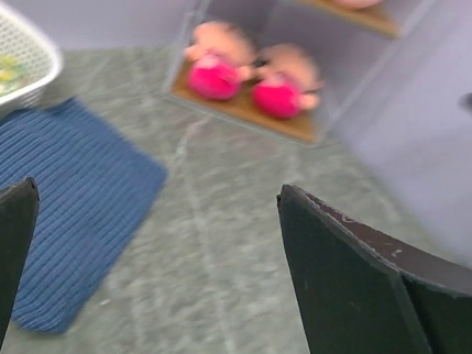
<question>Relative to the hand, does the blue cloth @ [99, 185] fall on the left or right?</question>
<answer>Confirmed: left.</answer>
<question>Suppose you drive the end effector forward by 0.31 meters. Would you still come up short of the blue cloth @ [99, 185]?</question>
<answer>no</answer>
